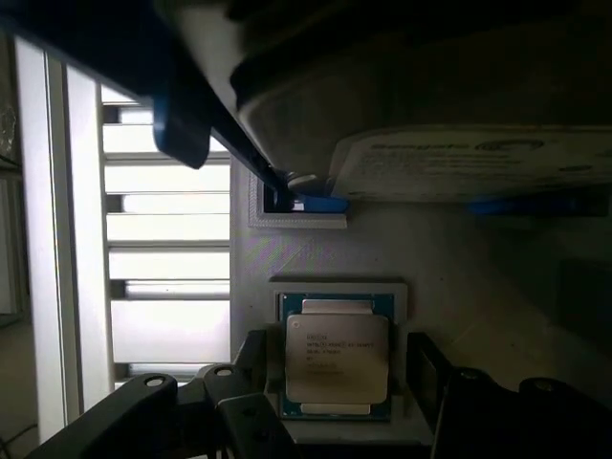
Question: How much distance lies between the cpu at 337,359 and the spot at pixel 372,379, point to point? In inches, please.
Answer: It comes to 0.6 inches.

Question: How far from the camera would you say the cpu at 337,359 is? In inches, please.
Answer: Roughly 6.0 inches.

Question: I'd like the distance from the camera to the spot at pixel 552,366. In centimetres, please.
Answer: It's about 16.4 centimetres away.

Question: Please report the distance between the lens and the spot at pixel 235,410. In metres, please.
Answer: 0.082 metres or so.

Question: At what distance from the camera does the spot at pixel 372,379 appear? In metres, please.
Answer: 0.151 metres.

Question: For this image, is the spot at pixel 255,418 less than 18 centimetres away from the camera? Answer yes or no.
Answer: yes

